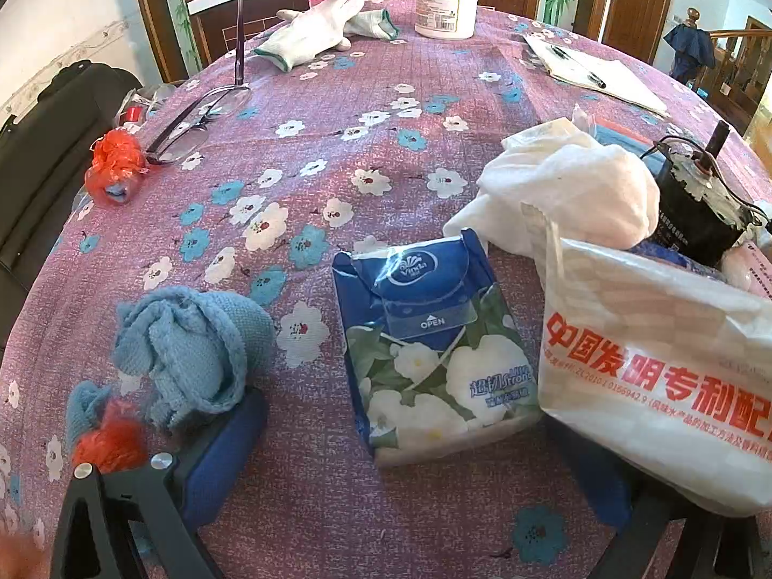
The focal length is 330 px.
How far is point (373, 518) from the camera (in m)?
0.088
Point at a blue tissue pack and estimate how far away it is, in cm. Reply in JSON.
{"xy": [434, 349], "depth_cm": 9.8}
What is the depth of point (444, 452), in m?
0.089
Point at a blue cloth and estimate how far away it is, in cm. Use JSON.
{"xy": [192, 354], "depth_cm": 8.4}
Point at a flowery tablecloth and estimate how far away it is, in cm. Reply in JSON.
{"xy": [354, 155], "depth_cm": 18.6}
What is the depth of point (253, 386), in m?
0.103
